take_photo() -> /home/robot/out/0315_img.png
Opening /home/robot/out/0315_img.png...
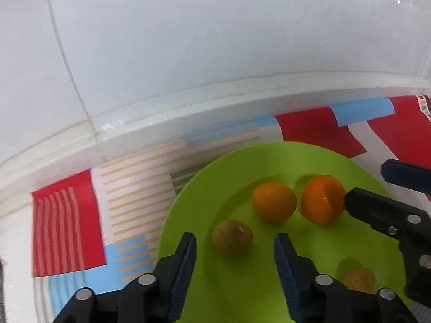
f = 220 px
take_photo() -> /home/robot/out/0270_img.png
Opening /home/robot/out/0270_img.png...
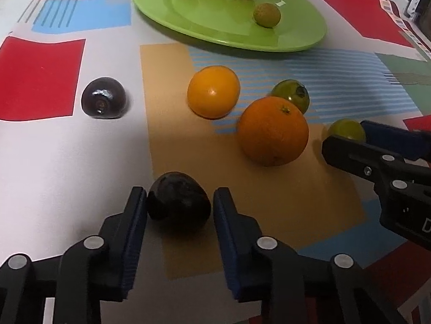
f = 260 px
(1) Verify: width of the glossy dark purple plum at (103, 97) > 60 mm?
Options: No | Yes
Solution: No
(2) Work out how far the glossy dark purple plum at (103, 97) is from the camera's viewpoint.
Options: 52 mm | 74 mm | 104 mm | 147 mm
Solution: 147 mm
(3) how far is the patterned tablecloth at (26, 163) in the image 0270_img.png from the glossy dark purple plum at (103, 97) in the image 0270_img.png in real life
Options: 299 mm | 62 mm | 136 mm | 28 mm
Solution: 62 mm
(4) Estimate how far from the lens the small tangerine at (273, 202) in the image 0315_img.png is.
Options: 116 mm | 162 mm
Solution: 162 mm
